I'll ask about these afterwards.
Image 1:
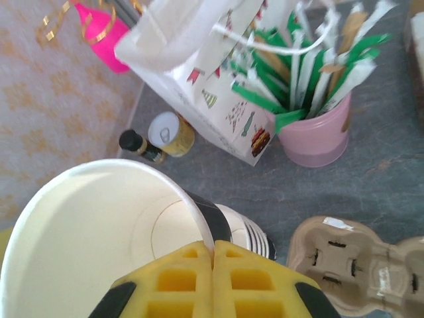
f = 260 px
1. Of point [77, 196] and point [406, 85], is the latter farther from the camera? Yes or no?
Yes
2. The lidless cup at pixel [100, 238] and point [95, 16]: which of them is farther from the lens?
point [95, 16]
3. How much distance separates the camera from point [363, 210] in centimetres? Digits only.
37.3
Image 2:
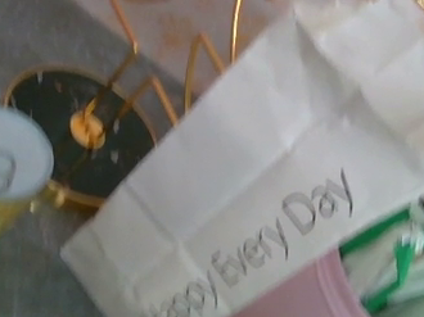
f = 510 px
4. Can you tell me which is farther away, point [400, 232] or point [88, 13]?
point [88, 13]
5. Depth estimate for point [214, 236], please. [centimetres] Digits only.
31.6
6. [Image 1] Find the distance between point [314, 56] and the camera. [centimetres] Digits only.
25.6
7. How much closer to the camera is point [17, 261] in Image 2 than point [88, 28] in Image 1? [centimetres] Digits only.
5.9
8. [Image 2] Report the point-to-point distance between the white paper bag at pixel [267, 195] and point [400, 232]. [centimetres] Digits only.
8.5
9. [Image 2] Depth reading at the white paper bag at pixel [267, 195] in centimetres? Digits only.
28.8
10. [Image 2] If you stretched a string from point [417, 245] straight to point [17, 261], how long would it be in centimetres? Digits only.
27.5
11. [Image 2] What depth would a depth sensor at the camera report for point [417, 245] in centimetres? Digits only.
30.2
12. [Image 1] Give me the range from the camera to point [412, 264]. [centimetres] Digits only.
30.8
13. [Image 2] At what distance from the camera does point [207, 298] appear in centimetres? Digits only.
33.4
